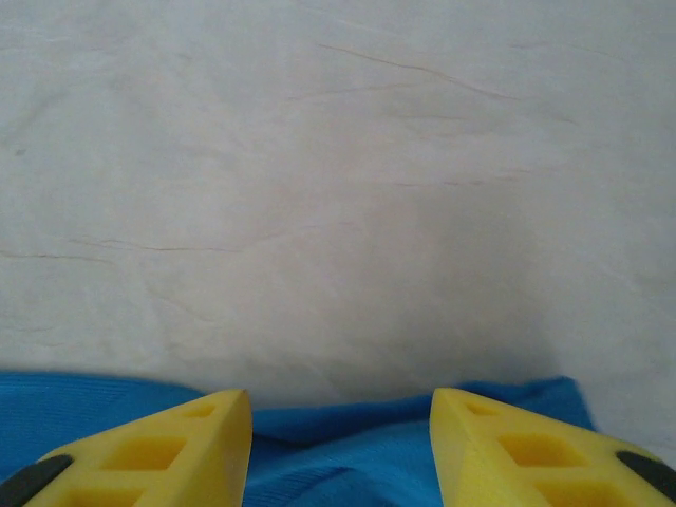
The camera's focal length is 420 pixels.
Please give distance of the surface at column 283, row 434 from the surface at column 378, row 44. Answer in centimeters. -> 12.4cm.
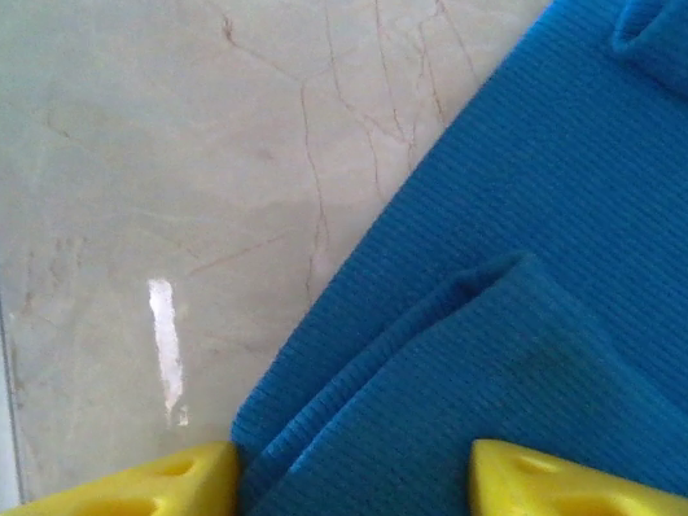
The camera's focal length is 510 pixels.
Please give distance of the surface at column 391, row 475 from the surface at column 516, row 105. Answer in centimeters. -> 7.4cm.
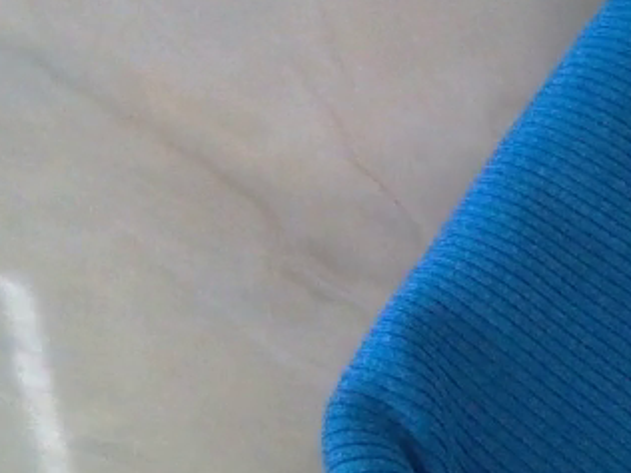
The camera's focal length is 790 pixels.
Please give distance of the surface at column 420, row 378 from the surface at column 238, row 144. Answer in centimeters. -> 6.6cm.
